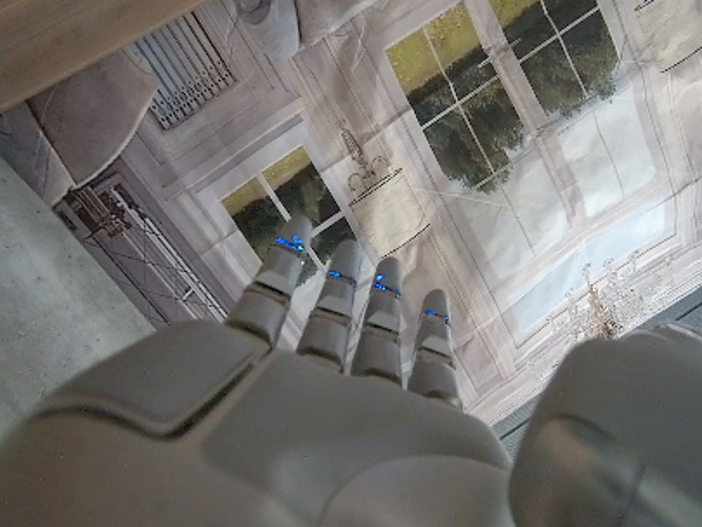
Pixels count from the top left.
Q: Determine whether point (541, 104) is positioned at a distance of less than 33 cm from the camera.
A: no
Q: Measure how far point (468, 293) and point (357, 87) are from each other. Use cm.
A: 38.3 cm
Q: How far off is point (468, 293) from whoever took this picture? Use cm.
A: 69.6 cm
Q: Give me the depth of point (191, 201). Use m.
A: 0.688 m
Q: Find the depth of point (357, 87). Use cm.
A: 66.4 cm
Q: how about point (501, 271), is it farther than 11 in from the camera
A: yes
